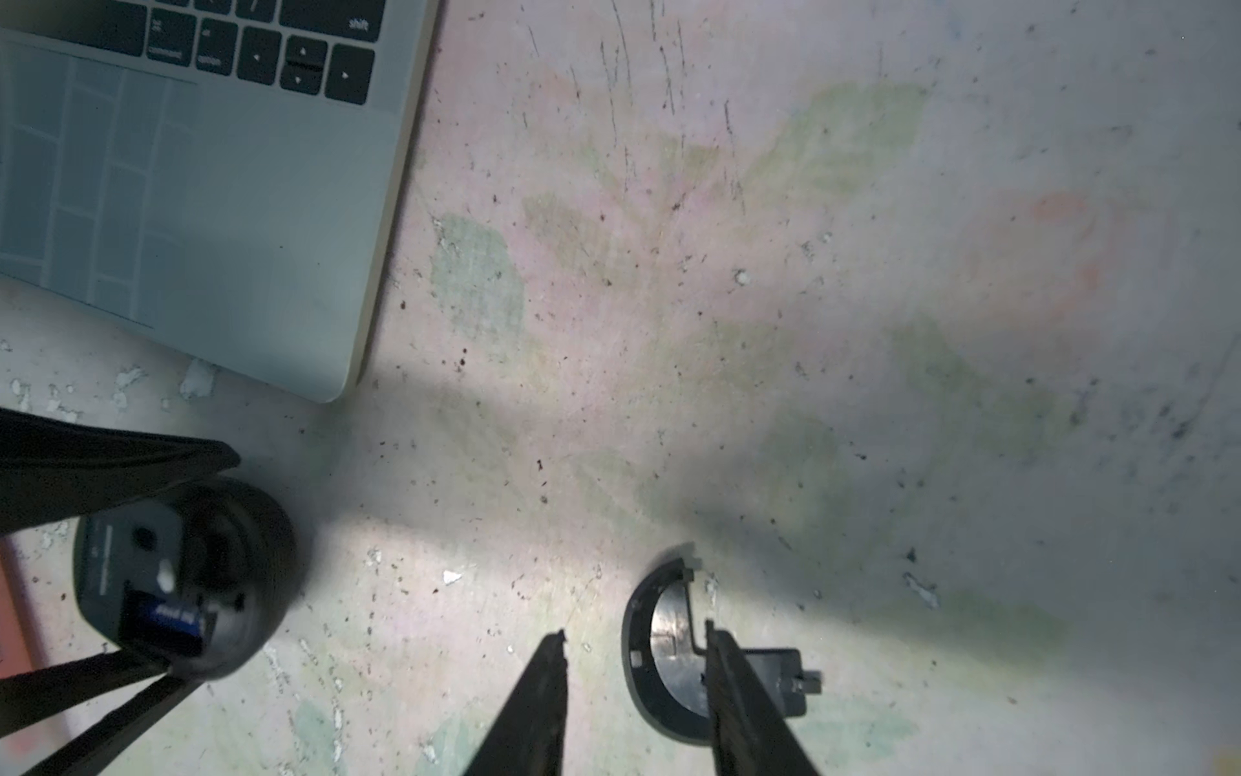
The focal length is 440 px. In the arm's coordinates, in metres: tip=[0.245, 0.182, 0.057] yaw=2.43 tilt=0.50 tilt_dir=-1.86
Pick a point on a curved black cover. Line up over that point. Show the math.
Curved black cover: at (660, 671)
Going straight down, the gripper lands at: (658, 575)
Error right in the picture ≈ 0.000 m
Error up in the picture ≈ -0.030 m
Picture right, in the arm's axes = (cos(yaw), sin(yaw)) = (cos(2.43), sin(2.43)) = (-0.757, 0.653)
Picture up, in the arm's axes = (-sin(yaw), cos(yaw)) = (-0.653, -0.757)
Move = error right * picture right + error up * picture up = 0.000 * (-0.757, 0.653) + (-0.030) * (-0.653, -0.757) = (0.020, 0.023) m
New position = tip + move = (0.245, 0.182) + (0.020, 0.023) = (0.265, 0.205) m
Length of the move = sqrt(0.020^2 + 0.023^2) = 0.030 m
Lined up already (within 0.02 m)? 0.030 >= 0.02, so no
